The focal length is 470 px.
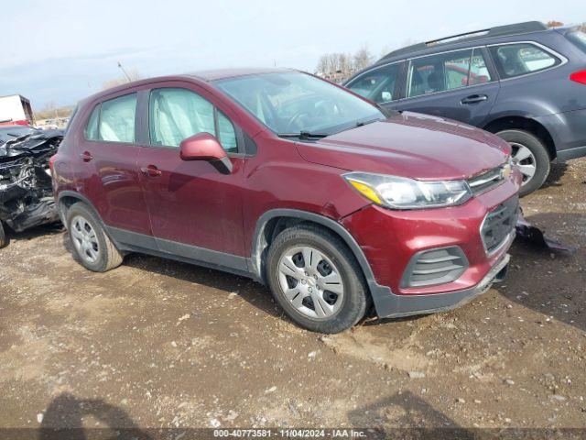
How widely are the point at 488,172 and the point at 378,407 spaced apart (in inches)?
60.4

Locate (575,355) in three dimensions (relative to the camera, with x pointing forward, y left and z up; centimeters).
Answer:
(271, -163, -78)

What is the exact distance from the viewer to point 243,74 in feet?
12.5

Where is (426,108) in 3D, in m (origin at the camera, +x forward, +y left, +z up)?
(5.59, -1.59, 1.33)

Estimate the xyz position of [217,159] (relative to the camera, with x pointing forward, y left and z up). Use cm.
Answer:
(311, 50, 40)

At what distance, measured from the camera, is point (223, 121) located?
3316mm

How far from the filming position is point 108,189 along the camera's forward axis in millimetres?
4141

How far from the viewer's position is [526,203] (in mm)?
5172

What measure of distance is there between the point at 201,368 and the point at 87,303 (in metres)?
1.70

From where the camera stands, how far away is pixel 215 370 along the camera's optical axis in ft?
9.84

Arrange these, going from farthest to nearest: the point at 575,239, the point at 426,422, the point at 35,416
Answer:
the point at 575,239 > the point at 35,416 > the point at 426,422

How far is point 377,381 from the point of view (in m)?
2.70

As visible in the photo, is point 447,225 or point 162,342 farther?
point 162,342

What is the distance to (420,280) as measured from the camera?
2.71m

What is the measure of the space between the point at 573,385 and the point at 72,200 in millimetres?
4483

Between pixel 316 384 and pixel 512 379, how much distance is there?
1.09 meters

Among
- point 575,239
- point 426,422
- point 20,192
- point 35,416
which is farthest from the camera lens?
point 20,192

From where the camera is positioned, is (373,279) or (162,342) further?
(162,342)

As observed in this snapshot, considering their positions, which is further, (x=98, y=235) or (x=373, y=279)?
(x=98, y=235)

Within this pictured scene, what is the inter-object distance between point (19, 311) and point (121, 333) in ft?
4.34

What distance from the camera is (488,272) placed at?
2.79 meters

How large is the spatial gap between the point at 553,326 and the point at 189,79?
3.06 meters

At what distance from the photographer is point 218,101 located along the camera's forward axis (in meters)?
3.35
